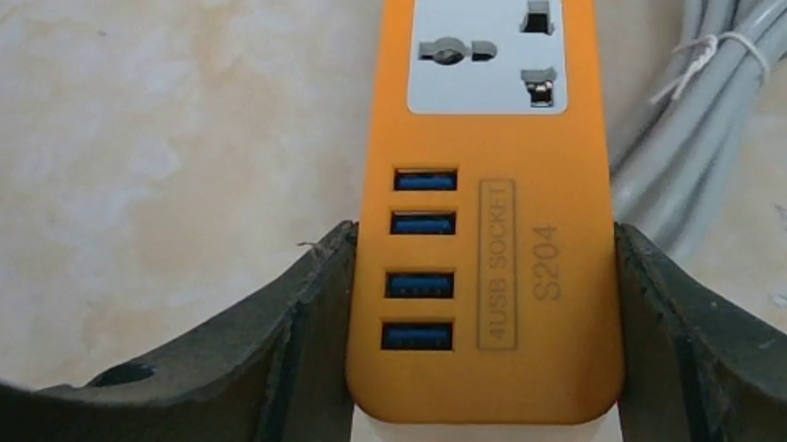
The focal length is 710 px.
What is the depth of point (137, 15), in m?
0.284
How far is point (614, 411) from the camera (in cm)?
20.3
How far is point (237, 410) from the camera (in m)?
0.069
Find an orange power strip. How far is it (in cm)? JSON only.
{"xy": [484, 341], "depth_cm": 12.2}
